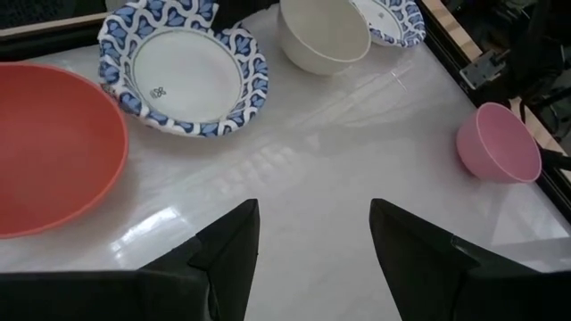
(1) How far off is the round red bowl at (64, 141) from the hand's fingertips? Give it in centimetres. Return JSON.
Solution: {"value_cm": 29.7}
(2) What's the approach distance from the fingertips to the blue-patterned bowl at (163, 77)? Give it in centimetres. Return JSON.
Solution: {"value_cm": 26.6}
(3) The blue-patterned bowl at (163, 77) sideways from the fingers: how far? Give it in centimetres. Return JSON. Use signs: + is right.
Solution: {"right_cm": -16.2}
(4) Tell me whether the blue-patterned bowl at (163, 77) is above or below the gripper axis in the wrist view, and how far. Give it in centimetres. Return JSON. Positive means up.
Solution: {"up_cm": 3.6}
